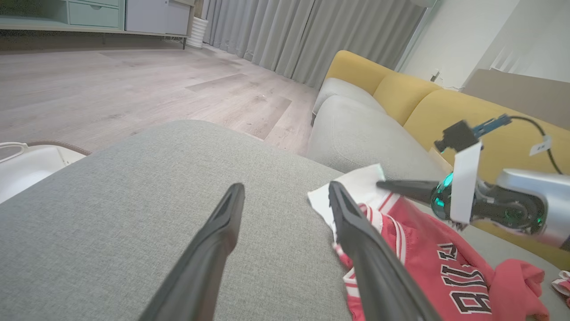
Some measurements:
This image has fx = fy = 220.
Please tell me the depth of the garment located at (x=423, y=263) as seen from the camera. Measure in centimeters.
It's 27.0 cm away.
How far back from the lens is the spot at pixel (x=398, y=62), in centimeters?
About 324.1 cm.
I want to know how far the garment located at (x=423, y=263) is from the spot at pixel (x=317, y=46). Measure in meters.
It's about 3.749 m.
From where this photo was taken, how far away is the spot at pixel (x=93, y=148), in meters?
Looks like 0.797 m.
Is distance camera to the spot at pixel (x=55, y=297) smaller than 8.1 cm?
No.
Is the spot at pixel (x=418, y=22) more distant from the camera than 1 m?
Yes.
